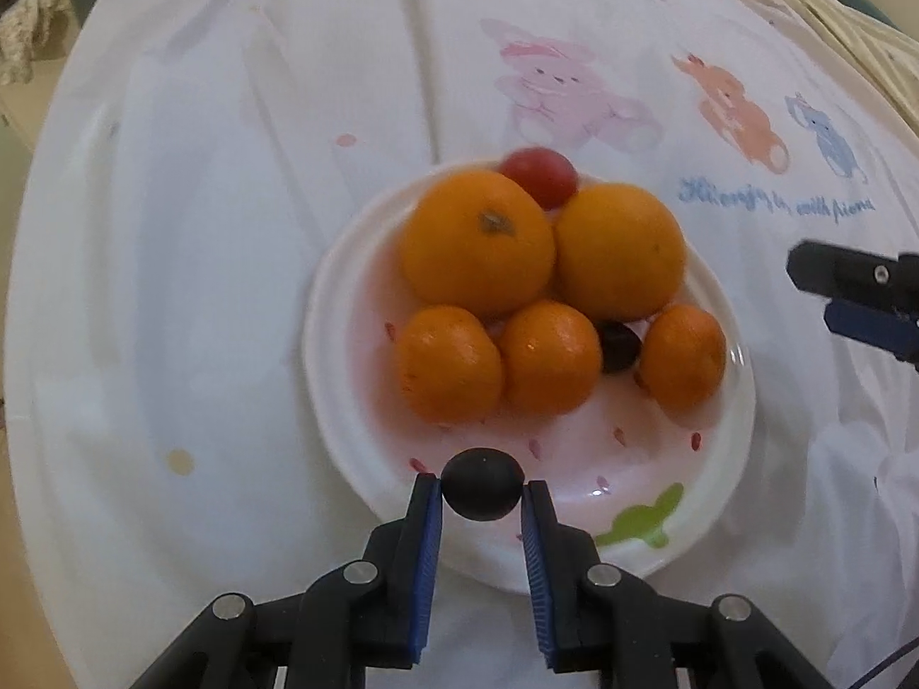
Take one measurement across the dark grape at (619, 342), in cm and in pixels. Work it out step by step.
Physical span ≈ 2.3 cm
Endpoints: (616, 321), (624, 372)
Span in the image = √((624 − 616)² + (372 − 321)²) = 52 px
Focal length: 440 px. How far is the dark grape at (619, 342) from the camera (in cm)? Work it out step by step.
Depth = focal length × physical span / span in the image = 440 × 2.3 / 52 = 19.5 cm
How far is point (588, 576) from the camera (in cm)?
7.4
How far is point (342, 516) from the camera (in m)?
0.147
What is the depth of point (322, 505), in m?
0.146
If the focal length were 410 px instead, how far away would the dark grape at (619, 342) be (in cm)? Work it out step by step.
Depth = focal length × physical span / span in the image = 410 × 2.3 / 52 = 18.1 cm
